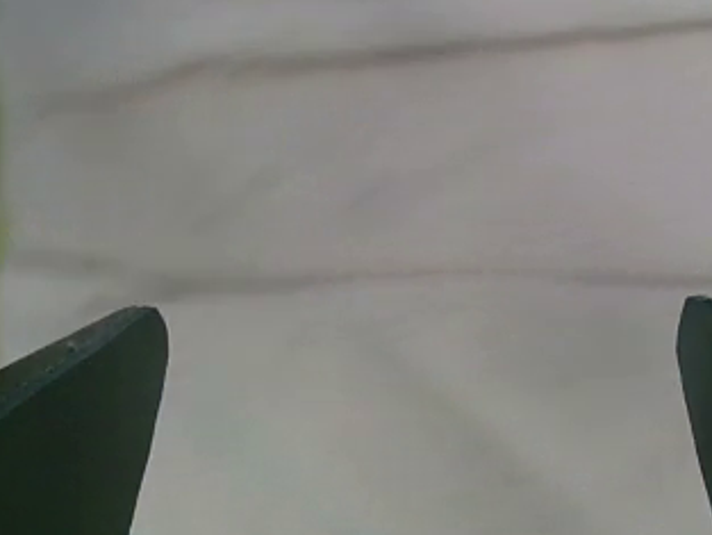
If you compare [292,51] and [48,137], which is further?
[48,137]

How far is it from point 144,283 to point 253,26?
9.0cm

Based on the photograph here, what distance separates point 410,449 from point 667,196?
10.6cm

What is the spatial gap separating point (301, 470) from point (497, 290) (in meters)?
0.08

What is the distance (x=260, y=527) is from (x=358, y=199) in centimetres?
10.8

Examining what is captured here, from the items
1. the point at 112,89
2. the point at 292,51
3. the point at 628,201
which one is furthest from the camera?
the point at 112,89

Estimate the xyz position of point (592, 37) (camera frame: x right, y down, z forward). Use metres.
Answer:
(0.066, -0.064, 0.244)

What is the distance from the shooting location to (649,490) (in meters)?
0.25

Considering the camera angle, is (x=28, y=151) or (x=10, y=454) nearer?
(x=10, y=454)

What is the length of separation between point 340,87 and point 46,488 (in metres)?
0.18

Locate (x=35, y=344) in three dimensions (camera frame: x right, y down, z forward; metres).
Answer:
(-0.107, 0.025, 0.315)

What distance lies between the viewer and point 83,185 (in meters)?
0.30

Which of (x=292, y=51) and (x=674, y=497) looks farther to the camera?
(x=292, y=51)

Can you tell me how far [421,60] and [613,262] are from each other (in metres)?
0.08

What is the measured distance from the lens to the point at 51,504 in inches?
4.45

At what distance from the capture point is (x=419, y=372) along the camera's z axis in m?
0.27

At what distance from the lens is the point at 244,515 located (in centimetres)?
29.4

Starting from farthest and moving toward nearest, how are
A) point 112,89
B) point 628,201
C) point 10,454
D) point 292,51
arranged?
point 112,89, point 292,51, point 628,201, point 10,454

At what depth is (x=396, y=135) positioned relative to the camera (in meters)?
0.27

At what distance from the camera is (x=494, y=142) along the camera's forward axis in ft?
0.84

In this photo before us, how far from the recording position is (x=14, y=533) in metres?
0.10

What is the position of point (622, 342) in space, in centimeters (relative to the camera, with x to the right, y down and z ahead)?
(7.5, 2.1, 24.9)

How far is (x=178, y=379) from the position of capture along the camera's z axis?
29.8 cm
